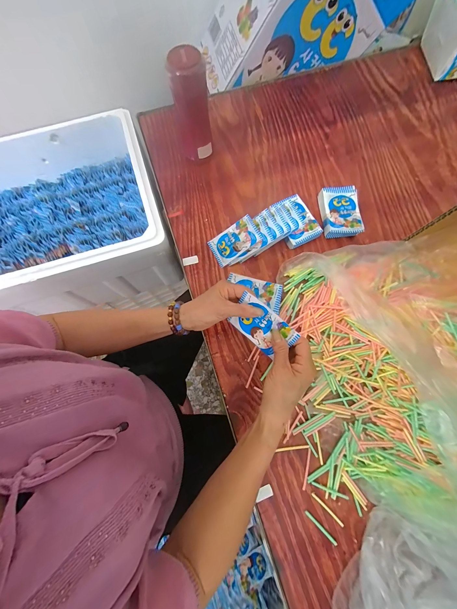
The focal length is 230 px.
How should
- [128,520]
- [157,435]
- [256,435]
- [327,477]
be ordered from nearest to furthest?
[128,520], [256,435], [157,435], [327,477]

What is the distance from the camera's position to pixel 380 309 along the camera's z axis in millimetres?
377

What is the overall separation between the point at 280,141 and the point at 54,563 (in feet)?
2.45

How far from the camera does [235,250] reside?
0.47 meters

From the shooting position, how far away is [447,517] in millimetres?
314

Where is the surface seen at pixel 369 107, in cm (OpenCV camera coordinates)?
(35.9, -50.4, 58.8)

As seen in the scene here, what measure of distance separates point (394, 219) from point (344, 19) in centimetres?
49.7

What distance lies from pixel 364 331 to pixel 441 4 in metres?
0.87

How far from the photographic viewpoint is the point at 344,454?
38.2 centimetres

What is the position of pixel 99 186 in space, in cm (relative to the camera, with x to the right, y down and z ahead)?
(-37.0, -33.9, 66.3)

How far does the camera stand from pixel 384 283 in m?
0.40

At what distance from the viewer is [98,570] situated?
16.7 centimetres

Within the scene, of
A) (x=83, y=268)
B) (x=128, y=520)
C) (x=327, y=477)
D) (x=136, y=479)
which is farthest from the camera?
(x=83, y=268)

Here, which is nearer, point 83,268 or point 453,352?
point 453,352

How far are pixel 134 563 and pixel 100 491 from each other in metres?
0.07

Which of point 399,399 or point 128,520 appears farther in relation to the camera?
point 399,399

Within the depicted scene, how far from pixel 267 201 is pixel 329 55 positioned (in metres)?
0.47

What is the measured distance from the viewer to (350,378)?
413mm

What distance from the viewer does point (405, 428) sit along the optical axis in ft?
1.25

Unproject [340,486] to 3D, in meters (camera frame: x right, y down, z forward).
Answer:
(0.187, 0.304, 0.384)

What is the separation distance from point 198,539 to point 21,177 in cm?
93.1

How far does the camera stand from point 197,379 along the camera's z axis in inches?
40.26
